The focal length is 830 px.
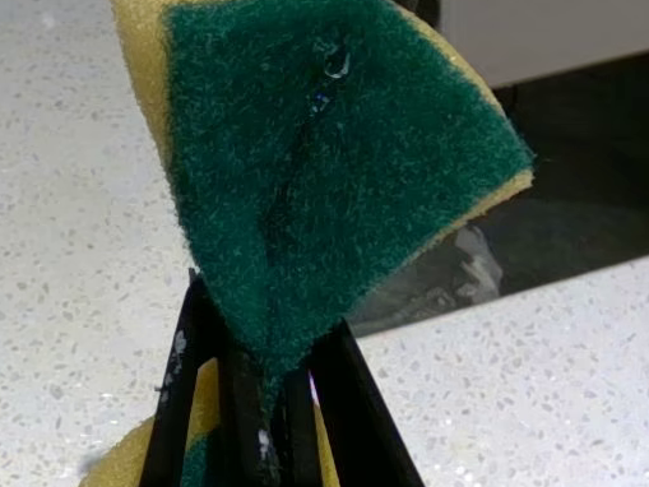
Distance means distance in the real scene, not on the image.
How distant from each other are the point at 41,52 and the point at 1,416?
189 mm

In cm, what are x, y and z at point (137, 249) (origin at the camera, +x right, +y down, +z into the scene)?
(-8.1, 0.2, 35.0)

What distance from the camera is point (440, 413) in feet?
1.056

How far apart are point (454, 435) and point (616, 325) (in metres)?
0.086

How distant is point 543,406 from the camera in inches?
13.04

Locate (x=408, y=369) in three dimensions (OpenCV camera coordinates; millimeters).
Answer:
(31, 49, 329)

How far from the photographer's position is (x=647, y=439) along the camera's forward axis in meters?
0.332

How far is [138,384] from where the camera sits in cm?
31.8

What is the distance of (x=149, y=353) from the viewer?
1.068 ft

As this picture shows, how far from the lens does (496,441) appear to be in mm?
320

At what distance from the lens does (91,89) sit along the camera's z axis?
15.48 inches

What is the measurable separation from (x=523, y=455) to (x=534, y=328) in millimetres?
54

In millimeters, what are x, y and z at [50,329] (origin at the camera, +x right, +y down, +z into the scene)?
(-112, 35, 324)

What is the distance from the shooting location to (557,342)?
1.137 feet

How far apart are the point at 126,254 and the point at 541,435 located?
0.180 m

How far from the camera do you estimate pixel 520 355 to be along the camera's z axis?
0.341 metres

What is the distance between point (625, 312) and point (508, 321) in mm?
49
